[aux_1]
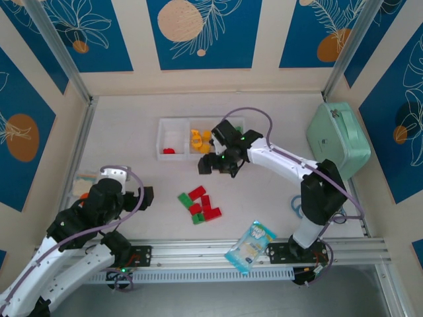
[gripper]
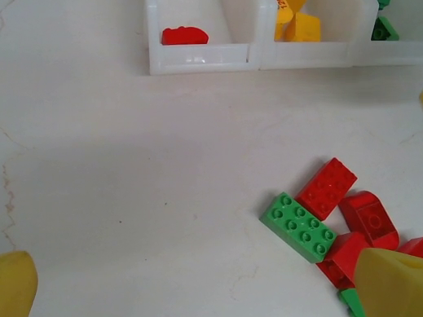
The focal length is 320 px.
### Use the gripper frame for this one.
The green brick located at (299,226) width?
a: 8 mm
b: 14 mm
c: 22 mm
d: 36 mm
d: 36 mm

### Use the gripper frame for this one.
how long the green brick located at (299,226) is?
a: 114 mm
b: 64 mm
b: 64 mm

